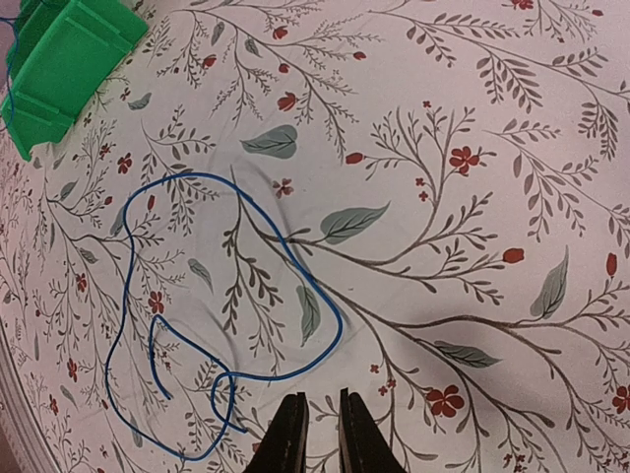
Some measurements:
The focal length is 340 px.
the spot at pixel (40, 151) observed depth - 27.3 cm
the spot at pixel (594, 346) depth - 10.5 cm
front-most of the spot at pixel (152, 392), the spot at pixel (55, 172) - The spot at pixel (152, 392)
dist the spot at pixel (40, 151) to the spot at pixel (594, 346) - 47.5 cm
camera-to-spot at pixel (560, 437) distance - 10.3 cm
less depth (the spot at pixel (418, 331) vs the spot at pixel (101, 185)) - The spot at pixel (418, 331)
